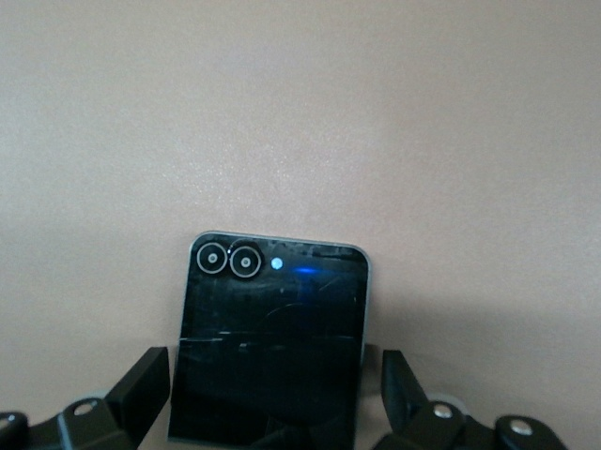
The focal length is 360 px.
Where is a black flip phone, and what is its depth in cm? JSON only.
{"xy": [269, 352], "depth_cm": 14.3}
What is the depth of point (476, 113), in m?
0.158
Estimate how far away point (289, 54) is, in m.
0.164
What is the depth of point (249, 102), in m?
0.163
